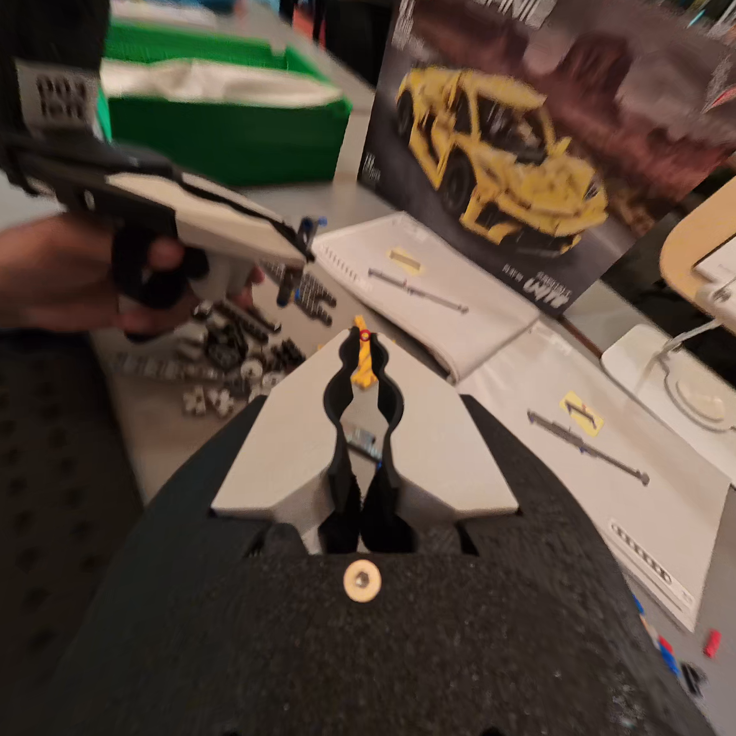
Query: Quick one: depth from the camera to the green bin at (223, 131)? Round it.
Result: ~0.36 m
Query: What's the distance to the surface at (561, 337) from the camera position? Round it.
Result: ~0.41 m
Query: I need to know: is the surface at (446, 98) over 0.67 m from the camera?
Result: no
